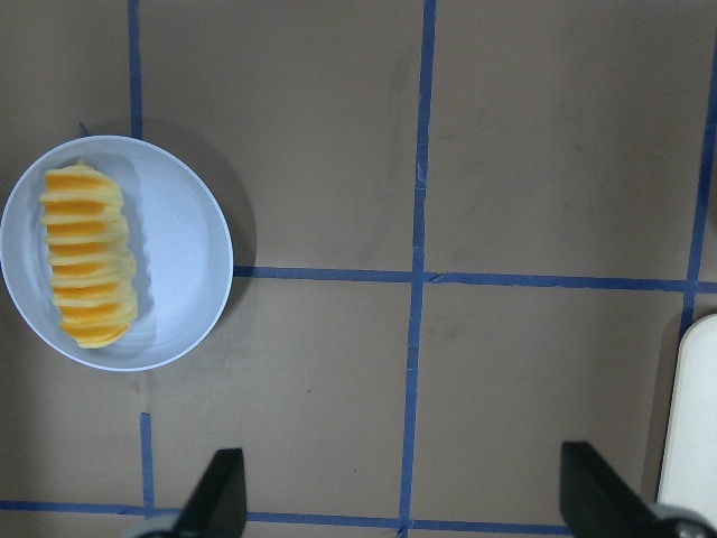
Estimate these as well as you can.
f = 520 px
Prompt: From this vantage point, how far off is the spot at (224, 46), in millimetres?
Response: The camera is separated from the spot at (224, 46) by 425 millimetres.

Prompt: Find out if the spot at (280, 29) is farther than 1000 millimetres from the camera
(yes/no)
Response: no

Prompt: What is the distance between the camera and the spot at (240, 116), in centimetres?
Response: In this image, the depth of the spot at (240, 116) is roughly 43.5 centimetres.

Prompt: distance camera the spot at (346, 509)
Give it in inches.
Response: The camera sees the spot at (346, 509) at a depth of 19.3 inches.

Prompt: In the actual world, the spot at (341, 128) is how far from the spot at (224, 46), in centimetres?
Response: The distance of the spot at (341, 128) from the spot at (224, 46) is about 11.6 centimetres.

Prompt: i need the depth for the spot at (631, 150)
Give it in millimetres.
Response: The camera is separated from the spot at (631, 150) by 429 millimetres.

